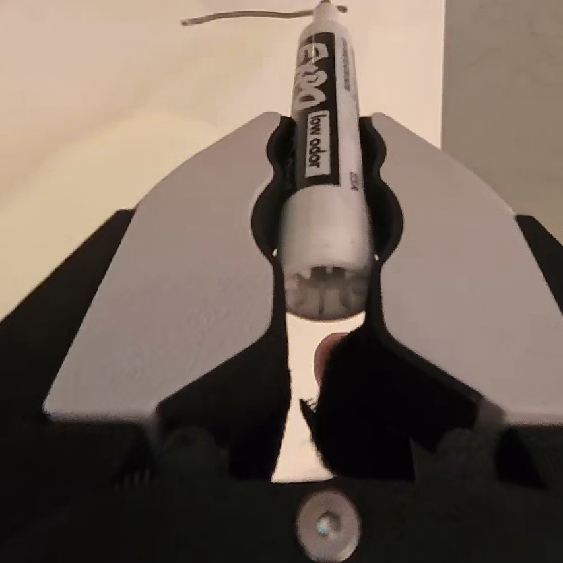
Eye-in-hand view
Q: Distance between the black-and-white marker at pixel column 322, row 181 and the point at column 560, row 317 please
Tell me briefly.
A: approx 4.7 cm
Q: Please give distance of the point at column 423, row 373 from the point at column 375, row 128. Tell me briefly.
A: roughly 6.3 cm
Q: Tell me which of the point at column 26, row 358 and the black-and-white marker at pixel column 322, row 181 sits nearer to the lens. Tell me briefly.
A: Looks like the point at column 26, row 358.
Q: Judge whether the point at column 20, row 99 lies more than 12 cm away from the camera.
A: Yes
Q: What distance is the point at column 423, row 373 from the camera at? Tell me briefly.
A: Looks like 7.1 cm.
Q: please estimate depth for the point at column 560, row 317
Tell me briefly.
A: It's roughly 7.6 cm from the lens.
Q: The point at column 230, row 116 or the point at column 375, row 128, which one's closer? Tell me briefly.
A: It's the point at column 375, row 128.
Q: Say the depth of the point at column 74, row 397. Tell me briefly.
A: Its depth is about 7.2 cm.
